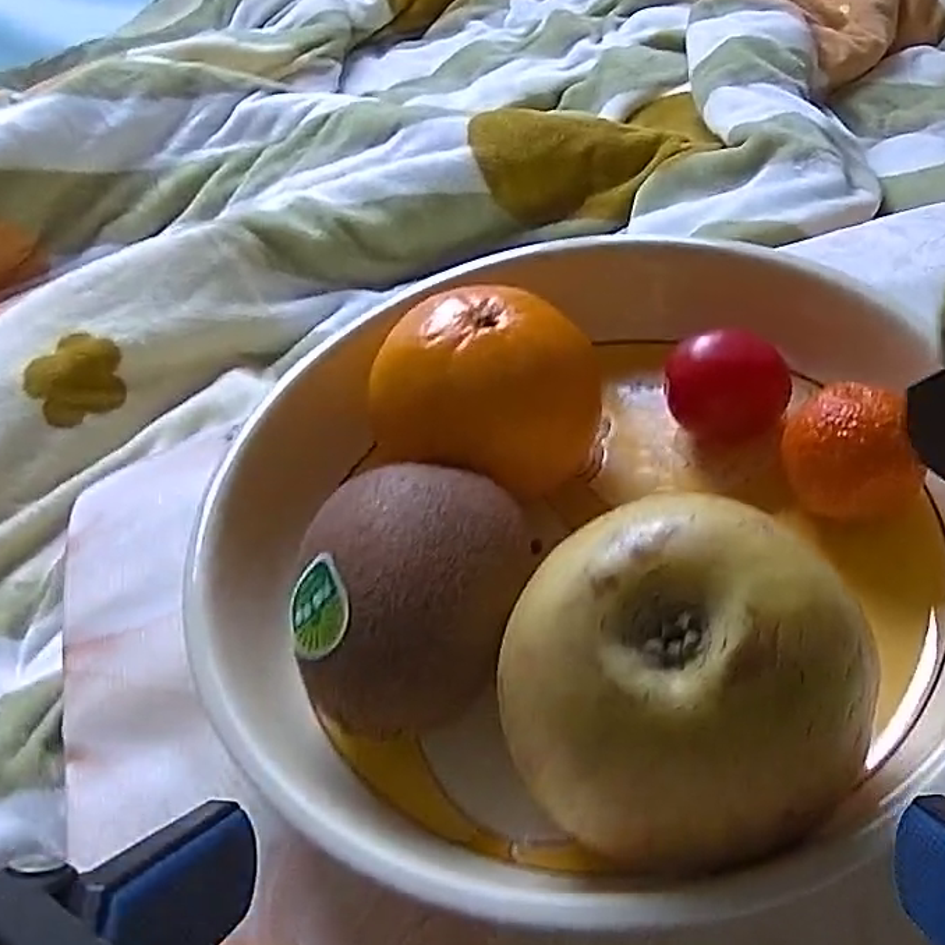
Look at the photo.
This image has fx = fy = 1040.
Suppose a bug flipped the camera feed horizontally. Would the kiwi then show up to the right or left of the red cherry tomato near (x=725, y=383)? right
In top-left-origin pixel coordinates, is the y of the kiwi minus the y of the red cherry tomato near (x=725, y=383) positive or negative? positive
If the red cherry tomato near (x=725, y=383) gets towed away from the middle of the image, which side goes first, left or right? right
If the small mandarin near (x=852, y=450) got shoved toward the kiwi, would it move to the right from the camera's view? no
